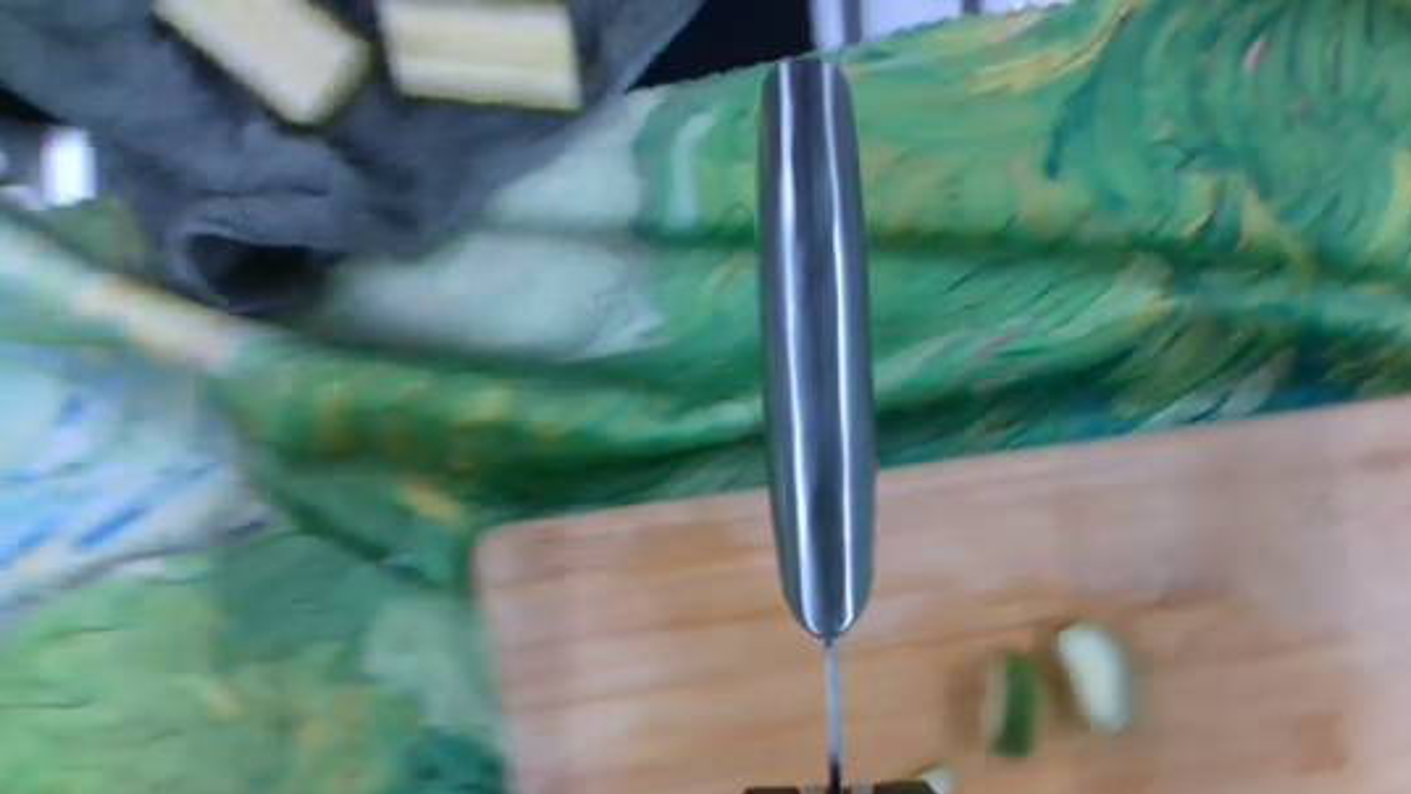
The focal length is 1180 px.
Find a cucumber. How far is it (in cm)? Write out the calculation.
Position in the image: (1010, 687)
Edges: (1011, 653), (1011, 755)
Size in the image = 755 - 653 = 102 px
Real size ≈ 3.3 cm
Distance from the camera = focal length * real size / size in the image = 1180 * 3.3 / 102 = 38.2 cm
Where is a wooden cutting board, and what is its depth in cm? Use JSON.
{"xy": [1291, 553], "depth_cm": 38.9}
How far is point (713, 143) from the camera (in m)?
0.389
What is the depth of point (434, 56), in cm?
36.7
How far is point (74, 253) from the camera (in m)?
0.345
